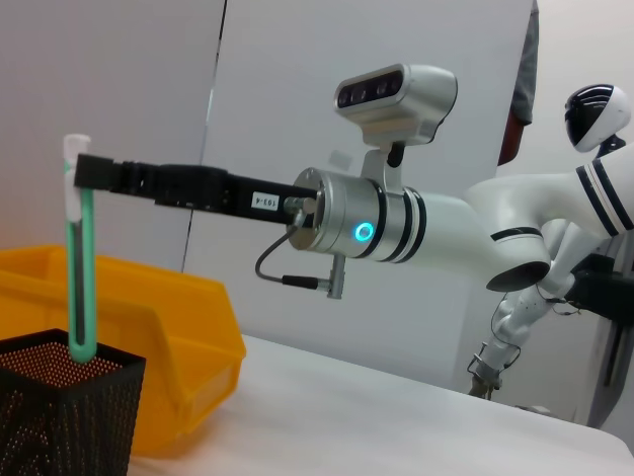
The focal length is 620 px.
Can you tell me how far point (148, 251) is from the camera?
2.598 feet

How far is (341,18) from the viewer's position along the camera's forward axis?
0.824m

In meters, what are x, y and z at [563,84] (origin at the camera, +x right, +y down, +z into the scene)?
(0.936, -0.584, 2.382)

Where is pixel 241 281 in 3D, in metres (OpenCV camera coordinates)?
(-0.107, 0.061, 0.873)

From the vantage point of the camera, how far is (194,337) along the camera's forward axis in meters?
0.578

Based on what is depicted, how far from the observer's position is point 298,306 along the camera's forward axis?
33.93 inches

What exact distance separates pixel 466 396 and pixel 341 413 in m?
0.207

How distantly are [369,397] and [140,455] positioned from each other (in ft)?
0.980

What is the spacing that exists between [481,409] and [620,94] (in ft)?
4.844

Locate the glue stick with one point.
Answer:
(80, 289)

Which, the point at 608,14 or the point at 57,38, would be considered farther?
the point at 608,14

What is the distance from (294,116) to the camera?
0.844 metres

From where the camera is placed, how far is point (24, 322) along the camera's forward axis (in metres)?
0.468

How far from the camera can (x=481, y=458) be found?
594mm

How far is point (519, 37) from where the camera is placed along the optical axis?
0.794 m

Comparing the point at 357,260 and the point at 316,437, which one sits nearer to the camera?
the point at 316,437

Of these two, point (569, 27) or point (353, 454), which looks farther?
point (569, 27)

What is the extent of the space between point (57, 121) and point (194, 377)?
0.272 m

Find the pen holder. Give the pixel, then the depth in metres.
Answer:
(63, 420), 0.308 metres
